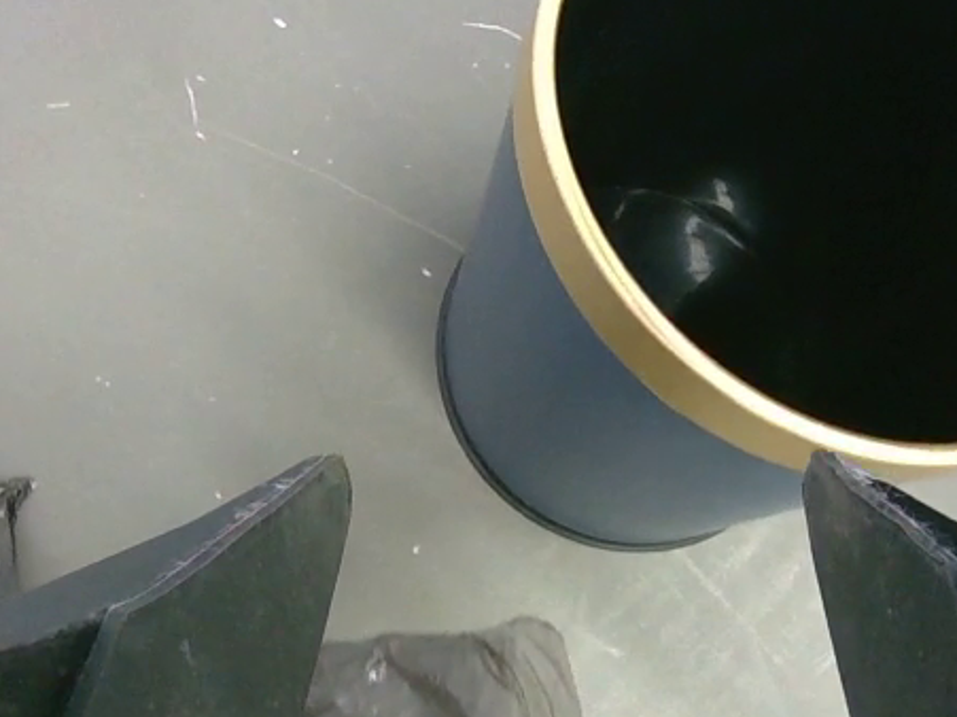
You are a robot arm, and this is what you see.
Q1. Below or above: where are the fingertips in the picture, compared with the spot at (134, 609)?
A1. Above

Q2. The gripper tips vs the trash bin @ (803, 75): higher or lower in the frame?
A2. Lower

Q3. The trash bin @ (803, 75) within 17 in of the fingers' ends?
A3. Yes

